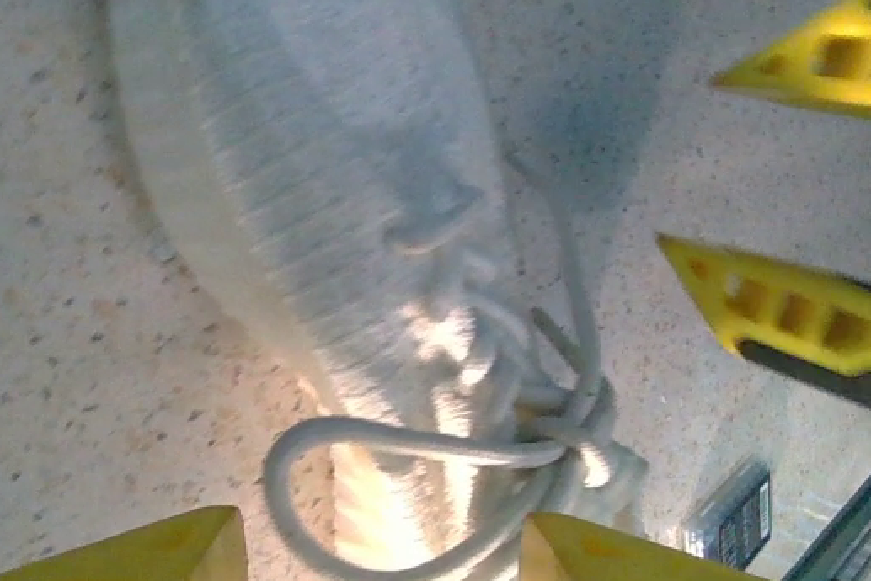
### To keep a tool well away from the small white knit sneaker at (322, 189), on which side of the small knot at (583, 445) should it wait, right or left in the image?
Right.

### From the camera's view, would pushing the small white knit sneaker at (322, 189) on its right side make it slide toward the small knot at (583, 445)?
No.

